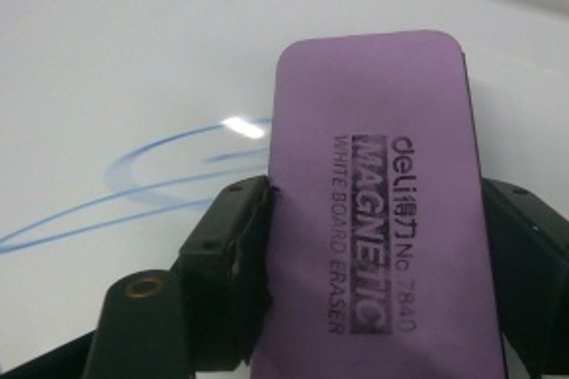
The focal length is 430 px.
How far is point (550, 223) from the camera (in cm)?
7.2
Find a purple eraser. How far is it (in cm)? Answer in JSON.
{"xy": [378, 352], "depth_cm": 7.6}
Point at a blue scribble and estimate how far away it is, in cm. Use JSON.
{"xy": [122, 182], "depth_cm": 14.0}
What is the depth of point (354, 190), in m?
0.09
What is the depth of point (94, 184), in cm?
14.1
